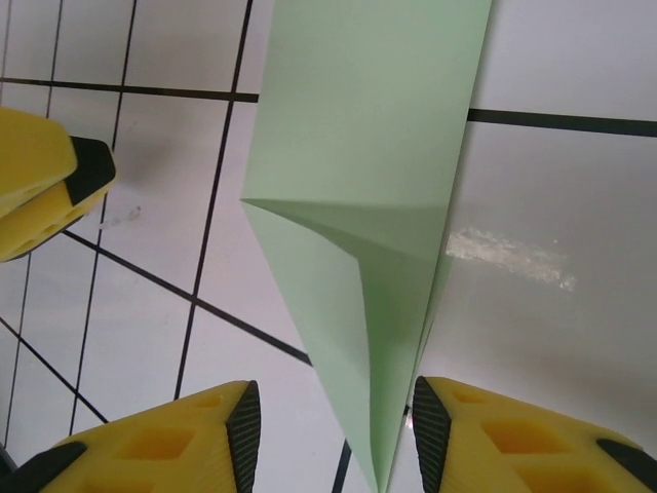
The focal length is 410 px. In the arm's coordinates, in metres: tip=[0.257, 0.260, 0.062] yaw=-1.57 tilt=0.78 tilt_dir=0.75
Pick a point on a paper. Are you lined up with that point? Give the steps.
Paper: pixel (359, 134)
Going straight down, the gripper lands at: (423, 362)
Error right in the picture: about -0.020 m
Error up in the picture: about 0.082 m
Picture right, in the arm's axes = (cos(yaw), sin(yaw)) = (cos(-1.57), sin(-1.57)) = (0.001, -1.000)
Picture up, in the arm's axes = (-sin(yaw), cos(yaw)) = (1.000, 0.001)
Move = error right * picture right + error up * picture up = -0.020 * (0.001, -1.000) + 0.082 * (1.000, 0.001) = (0.082, 0.020) m
Goal = tip + move = (0.257, 0.260) + (0.082, 0.020) = (0.339, 0.280) m
Distance to move = sqrt(0.082^2 + 0.020^2) = 0.084 m
Lined up (within 0.02 m)? 0.084 >= 0.02, so no
